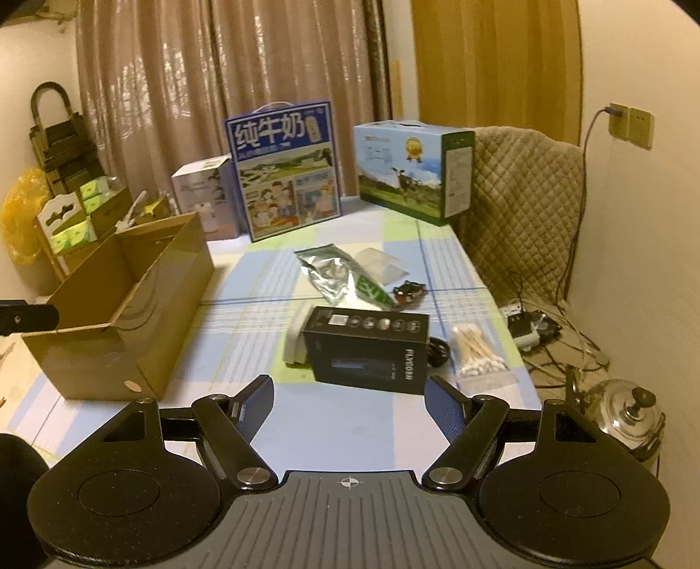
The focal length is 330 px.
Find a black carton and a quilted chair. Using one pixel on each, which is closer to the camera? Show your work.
Black carton: at (367, 346), depth ≈ 32.1 cm
Quilted chair: at (525, 196), depth ≈ 77.9 cm
Comparison: 32.1 < 77.9
Closer to the camera: black carton
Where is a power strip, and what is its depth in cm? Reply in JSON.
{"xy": [525, 328], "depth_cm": 74.8}
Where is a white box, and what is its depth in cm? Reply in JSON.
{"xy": [205, 187], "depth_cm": 65.5}
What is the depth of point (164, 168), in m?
1.605
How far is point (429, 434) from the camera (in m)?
0.304
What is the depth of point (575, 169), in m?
0.718
